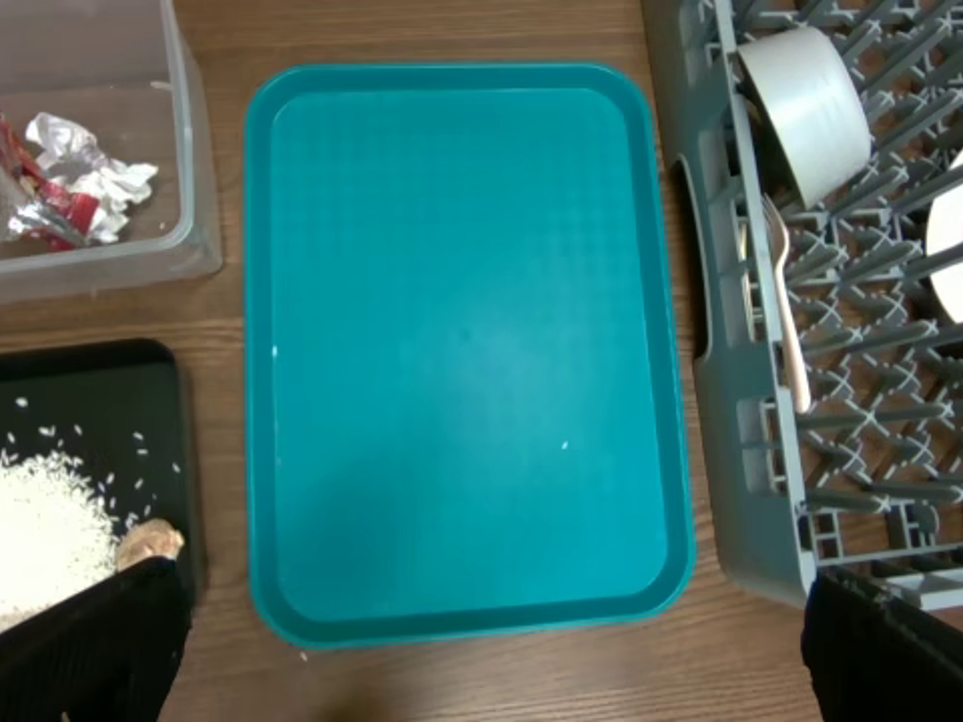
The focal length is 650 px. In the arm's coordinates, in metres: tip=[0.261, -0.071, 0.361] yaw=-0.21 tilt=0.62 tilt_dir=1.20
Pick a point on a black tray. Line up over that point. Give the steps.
Black tray: pixel (105, 388)
Going straight down, the gripper lands at: (436, 493)
Gap right in the image ≈ -0.227 m
Gap up in the image ≈ 0.069 m
Image right, in the arm's axes = (cos(yaw), sin(yaw)) = (cos(-0.21), sin(-0.21)) = (0.978, -0.208)
Image up, in the arm's axes = (-sin(yaw), cos(yaw)) = (0.208, 0.978)
Move = gap right × image right + gap up × image up = -0.227 × (0.978, -0.208) + 0.069 × (0.208, 0.978) = (-0.208, 0.115) m
Goal = tip + move = (0.261, -0.071) + (-0.208, 0.115) = (0.053, 0.044) m
Length of the move = √((-0.208)² + 0.115²) = 0.238 m
Lined up before moving (within 0.02 m)? 0.238 ≥ 0.02, so no
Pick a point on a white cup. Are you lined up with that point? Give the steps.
White cup: pixel (791, 63)
Going straight down, the gripper lands at: (436, 493)
Gap right in the image ≈ 0.204 m
Gap up in the image ≈ 0.258 m
Image right, in the arm's axes = (cos(yaw), sin(yaw)) = (cos(-0.21), sin(-0.21)) = (0.978, -0.208)
Image up, in the arm's axes = (-sin(yaw), cos(yaw)) = (0.208, 0.978)
Move = gap right × image right + gap up × image up = 0.204 × (0.978, -0.208) + 0.258 × (0.208, 0.978) = (0.253, 0.210) m
Goal = tip + move = (0.261, -0.071) + (0.253, 0.210) = (0.514, 0.139) m
Length of the move = √(0.253² + 0.210²) = 0.329 m
Lined up (within 0.02 m)? 0.329 ≥ 0.02, so no
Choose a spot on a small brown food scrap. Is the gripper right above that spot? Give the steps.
Small brown food scrap: pixel (155, 540)
Going straight down, the gripper lands at: (436, 493)
Gap right in the image ≈ -0.181 m
Gap up in the image ≈ -0.030 m
Image right, in the arm's axes = (cos(yaw), sin(yaw)) = (cos(-0.21), sin(-0.21)) = (0.978, -0.208)
Image up, in the arm's axes = (-sin(yaw), cos(yaw)) = (0.208, 0.978)
Move = gap right × image right + gap up × image up = -0.181 × (0.978, -0.208) + (-0.030) × (0.208, 0.978) = (-0.183, 0.008) m
Goal = tip + move = (0.261, -0.071) + (-0.183, 0.008) = (0.078, -0.063) m
Length of the move = √((-0.183)² + 0.008²) = 0.183 m
Lined up (within 0.02 m)? 0.183 ≥ 0.02, so no
